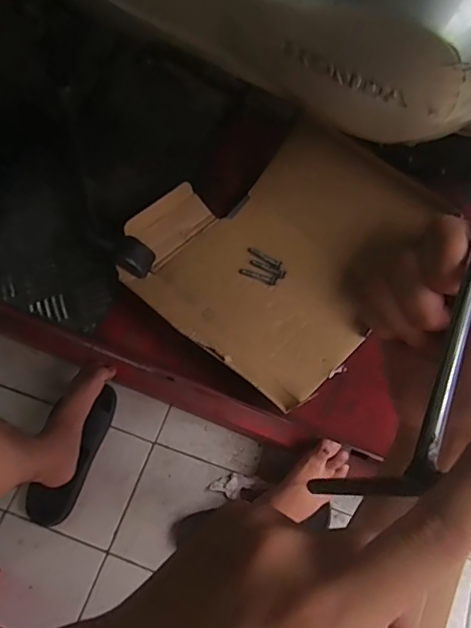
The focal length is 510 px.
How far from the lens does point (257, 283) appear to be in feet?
1.803

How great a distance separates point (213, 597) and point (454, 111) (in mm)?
310

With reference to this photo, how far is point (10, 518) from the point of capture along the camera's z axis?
2.826 ft

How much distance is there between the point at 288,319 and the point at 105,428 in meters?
0.534

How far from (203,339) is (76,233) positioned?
0.621ft

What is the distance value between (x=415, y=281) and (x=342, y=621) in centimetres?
15.1

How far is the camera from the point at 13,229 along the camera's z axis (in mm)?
580

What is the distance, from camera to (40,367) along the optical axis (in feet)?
3.164

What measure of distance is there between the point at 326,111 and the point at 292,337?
0.232 meters

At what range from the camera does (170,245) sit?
565 millimetres

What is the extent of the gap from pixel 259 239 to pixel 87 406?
477mm

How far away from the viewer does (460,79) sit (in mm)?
301

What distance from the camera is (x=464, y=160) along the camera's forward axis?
0.523 meters

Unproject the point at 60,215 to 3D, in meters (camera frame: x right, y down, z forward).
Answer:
(-0.191, -0.107, 0.559)

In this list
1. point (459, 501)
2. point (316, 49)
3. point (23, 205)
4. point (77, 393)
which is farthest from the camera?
point (77, 393)

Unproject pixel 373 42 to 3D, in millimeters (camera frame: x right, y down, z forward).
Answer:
(82, -161, 303)

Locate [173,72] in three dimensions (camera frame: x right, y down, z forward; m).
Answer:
(-0.083, -0.323, 0.687)

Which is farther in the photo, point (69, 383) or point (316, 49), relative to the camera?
point (69, 383)

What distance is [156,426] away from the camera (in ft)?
3.092

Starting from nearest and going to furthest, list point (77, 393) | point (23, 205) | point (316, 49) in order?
point (316, 49) < point (23, 205) < point (77, 393)

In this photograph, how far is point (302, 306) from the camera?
0.533 meters

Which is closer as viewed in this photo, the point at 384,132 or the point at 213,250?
the point at 384,132
